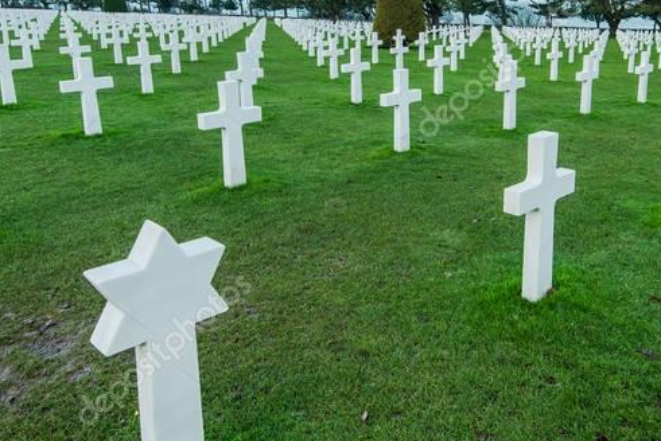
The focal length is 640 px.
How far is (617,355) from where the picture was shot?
2.84 metres

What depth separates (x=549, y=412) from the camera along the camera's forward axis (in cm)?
251

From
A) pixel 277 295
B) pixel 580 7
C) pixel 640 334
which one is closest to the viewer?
pixel 640 334

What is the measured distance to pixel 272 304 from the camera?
11.7ft

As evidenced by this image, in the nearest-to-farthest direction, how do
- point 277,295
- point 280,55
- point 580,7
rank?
point 277,295, point 280,55, point 580,7

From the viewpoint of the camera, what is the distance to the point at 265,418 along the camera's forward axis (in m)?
2.64

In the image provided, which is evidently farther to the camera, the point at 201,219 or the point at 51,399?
the point at 201,219

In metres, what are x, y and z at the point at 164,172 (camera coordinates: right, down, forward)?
(-1.48, -0.47, 6.20)

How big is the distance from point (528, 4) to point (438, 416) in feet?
133

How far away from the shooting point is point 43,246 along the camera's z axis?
452 centimetres

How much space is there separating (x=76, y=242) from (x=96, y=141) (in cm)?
307

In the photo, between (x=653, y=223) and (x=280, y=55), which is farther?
(x=280, y=55)

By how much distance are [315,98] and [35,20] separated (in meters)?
20.9

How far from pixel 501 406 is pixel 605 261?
170 centimetres

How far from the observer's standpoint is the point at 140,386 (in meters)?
2.00

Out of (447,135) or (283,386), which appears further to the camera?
(447,135)

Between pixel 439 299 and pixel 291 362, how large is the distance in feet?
2.98

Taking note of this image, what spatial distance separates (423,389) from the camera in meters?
2.72

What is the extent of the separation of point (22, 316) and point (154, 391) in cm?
191

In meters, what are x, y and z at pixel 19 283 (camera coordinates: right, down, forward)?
(-1.71, 0.32, 4.01)

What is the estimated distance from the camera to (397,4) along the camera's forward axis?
22.0 metres

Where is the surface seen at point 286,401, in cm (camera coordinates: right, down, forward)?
(-15, 71, 274)

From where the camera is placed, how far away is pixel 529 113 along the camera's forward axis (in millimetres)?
9028
